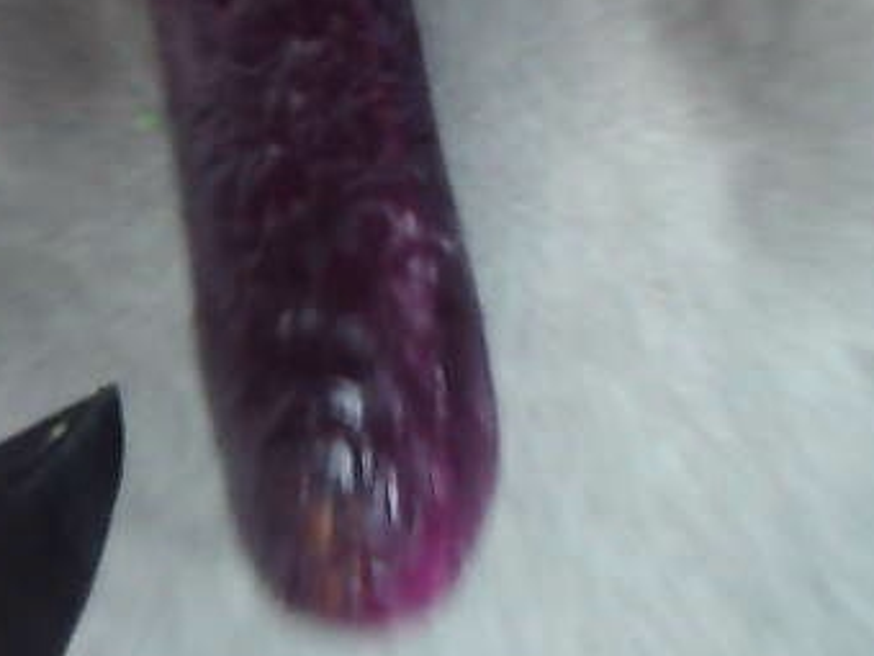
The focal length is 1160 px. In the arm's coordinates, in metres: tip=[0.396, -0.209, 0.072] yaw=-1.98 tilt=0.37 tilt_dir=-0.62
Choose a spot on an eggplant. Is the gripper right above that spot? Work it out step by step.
Eggplant: at (343, 364)
Going straight down, the gripper lands at: (500, 371)
Error right in the picture ≈ -0.022 m
Error up in the picture ≈ 0.003 m
Picture right, in the arm's axes = (cos(yaw), sin(yaw)) = (cos(-1.98), sin(-1.98)) = (-0.398, -0.917)
Picture up, in the arm's axes = (-sin(yaw), cos(yaw)) = (0.917, -0.398)
Move = error right × picture right + error up × picture up = -0.022 × (-0.398, -0.917) + 0.003 × (0.917, -0.398) = (0.012, 0.019) m
New position = tip + move = (0.396, -0.209) + (0.012, 0.019) = (0.408, -0.190) m
Length of the move = √(0.012² + 0.019²) = 0.022 m
Lined up (within 0.02 m)? 0.022 ≥ 0.02, so no
